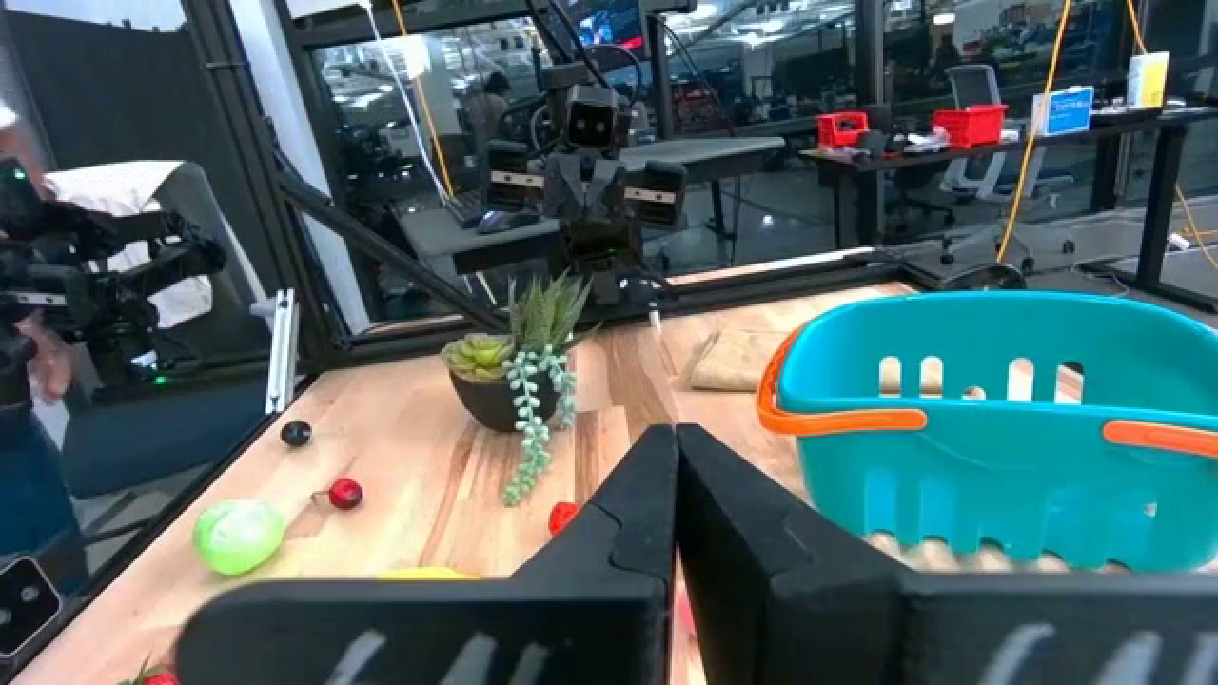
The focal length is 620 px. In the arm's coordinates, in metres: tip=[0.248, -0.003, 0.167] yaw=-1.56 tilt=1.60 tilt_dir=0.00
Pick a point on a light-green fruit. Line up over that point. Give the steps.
Light-green fruit: pixel (238, 526)
Where the gripper would land: below the picture
Error right in the picture ≈ -0.274 m
Error up in the picture ≈ 0.232 m
Picture right, in the arm's axes = (cos(yaw), sin(yaw)) = (cos(-1.56), sin(-1.56)) = (0.011, -1.000)
Picture up, in the arm's axes = (-sin(yaw), cos(yaw)) = (1.000, 0.011)
Move = error right × picture right + error up × picture up = -0.274 × (0.011, -1.000) + 0.232 × (1.000, 0.011) = (0.229, 0.277) m
New position = tip + move = (0.248, -0.003) + (0.229, 0.277) = (0.477, 0.274) m
Distance to move = √(0.229² + 0.277²) = 0.359 m
Already lined up (within 0.02 m)? 0.359 ≥ 0.02, so no
